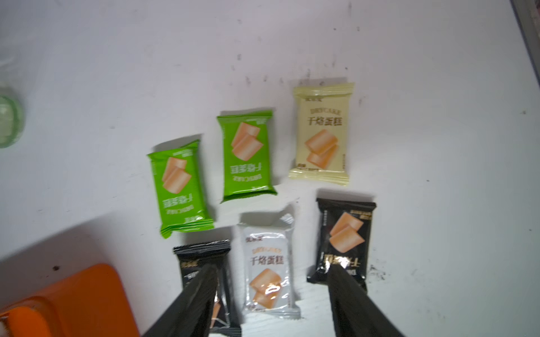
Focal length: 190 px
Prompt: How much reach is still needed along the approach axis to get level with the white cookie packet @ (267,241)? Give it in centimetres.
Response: 6.4

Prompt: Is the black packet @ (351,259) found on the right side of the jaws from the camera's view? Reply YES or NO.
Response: YES.

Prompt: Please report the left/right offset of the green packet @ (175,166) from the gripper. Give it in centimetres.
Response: 9.2 left

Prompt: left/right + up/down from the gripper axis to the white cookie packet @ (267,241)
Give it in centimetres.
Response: 0.3 left / 4.6 down

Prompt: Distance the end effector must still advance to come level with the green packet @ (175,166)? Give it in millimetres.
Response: 99

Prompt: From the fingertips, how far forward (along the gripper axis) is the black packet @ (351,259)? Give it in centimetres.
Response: 5.4

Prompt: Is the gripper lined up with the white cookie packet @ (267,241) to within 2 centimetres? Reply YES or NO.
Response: NO.

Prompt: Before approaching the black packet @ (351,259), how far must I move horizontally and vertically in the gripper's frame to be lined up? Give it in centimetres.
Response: 7.1 right / 5.5 down

